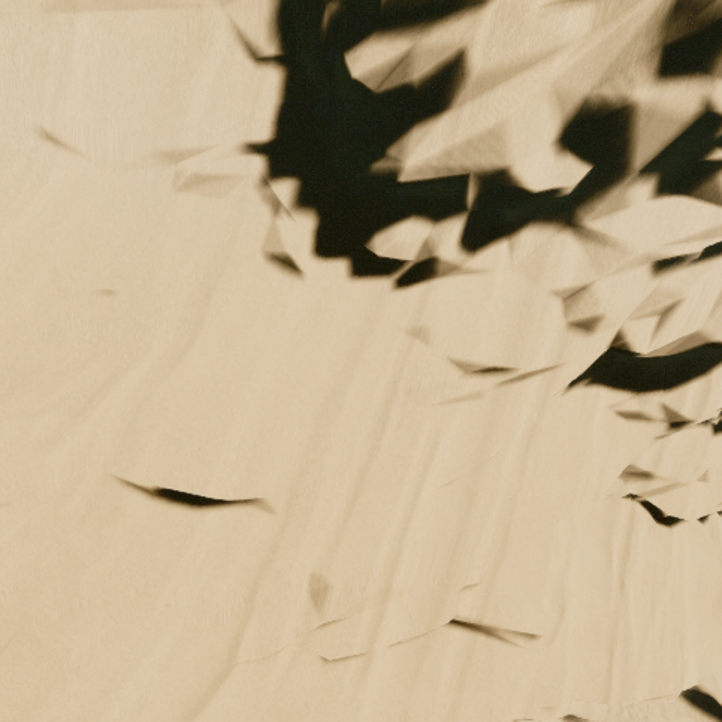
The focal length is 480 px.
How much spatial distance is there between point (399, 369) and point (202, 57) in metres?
5.45

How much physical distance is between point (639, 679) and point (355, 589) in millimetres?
6593

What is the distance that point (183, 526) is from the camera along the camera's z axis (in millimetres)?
6563

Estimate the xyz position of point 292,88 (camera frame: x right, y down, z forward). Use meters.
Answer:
(-1.04, -4.05, 7.26)

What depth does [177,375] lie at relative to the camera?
691 centimetres

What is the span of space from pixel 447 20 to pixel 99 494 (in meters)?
7.47

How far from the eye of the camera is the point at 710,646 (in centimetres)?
1060

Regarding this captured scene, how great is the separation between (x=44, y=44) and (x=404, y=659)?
1040 cm

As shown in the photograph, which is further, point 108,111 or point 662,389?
point 662,389

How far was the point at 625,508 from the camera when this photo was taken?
1130 cm

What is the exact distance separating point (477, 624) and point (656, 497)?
658 cm

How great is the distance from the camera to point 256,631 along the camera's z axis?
631cm

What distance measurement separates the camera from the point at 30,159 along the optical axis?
6.63 metres

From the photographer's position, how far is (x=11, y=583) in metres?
5.25

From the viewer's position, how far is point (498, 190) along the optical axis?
6842mm

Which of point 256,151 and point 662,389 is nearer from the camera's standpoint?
point 256,151

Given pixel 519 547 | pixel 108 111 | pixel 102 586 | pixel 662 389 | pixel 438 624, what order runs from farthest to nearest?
pixel 662 389 > pixel 519 547 > pixel 438 624 > pixel 108 111 > pixel 102 586

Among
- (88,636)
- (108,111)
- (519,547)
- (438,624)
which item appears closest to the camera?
(88,636)

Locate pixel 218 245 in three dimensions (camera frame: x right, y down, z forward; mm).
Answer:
(-2246, -1794, 7497)

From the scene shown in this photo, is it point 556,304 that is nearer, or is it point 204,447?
point 204,447

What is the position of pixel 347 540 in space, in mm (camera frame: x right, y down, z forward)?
(-200, 2527, 6621)

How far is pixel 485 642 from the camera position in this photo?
7793 millimetres

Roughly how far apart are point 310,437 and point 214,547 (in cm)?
200
